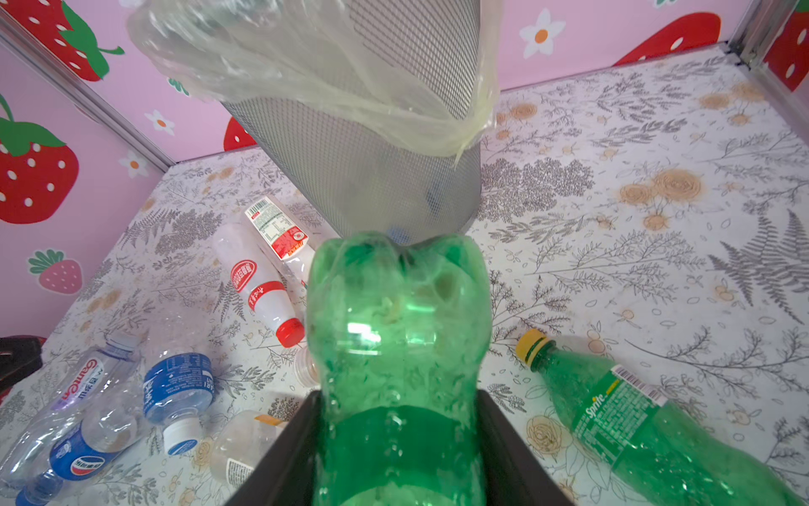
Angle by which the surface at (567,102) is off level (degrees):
0°
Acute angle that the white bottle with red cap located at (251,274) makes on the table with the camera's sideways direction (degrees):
50°
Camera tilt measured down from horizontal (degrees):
54°
